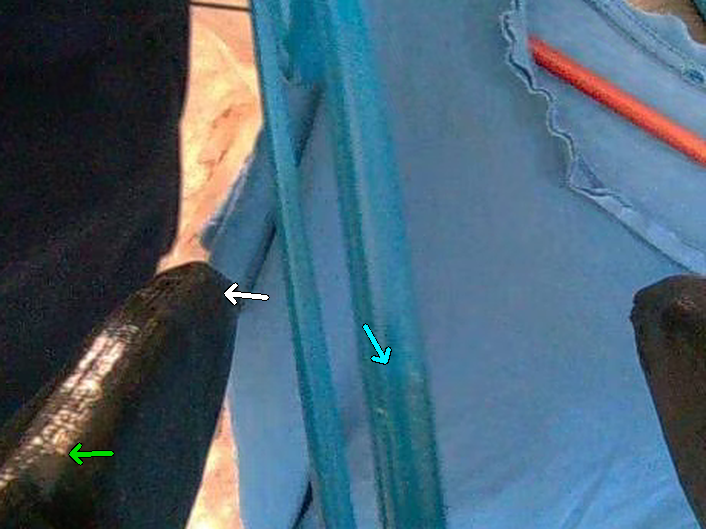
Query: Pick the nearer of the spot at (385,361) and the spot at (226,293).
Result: The spot at (385,361).
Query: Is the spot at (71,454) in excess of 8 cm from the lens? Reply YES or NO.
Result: NO.
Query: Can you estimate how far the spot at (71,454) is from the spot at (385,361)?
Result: About 3.2 cm.
